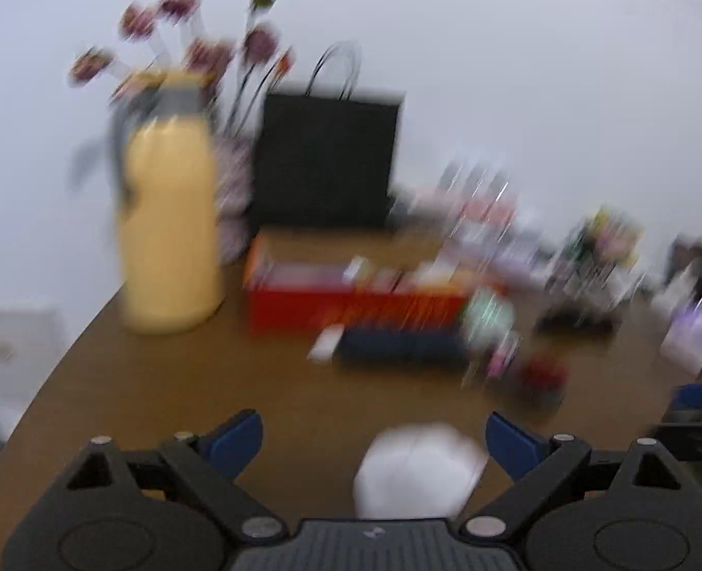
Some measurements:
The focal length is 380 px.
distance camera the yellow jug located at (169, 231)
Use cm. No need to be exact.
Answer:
40 cm
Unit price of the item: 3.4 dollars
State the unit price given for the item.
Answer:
The unit price given is 3.4 dollars.
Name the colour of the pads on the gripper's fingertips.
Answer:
Dark blue
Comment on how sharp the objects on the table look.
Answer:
The objects on the table look blurry, with smeared highlights that suggest motion blur.
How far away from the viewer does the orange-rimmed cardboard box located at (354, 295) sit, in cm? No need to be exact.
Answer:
44 cm
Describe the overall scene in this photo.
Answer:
A brown table against a pale wall holds a jug, a dark bag with handles, an open box and an assortment of smaller items. Flowers stand behind the jug, and a dark gripper with two blue-tipped fingers reaches in from the bottom edge.
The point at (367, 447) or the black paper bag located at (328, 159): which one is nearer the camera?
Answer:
the point at (367, 447)
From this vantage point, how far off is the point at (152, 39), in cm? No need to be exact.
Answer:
59 cm
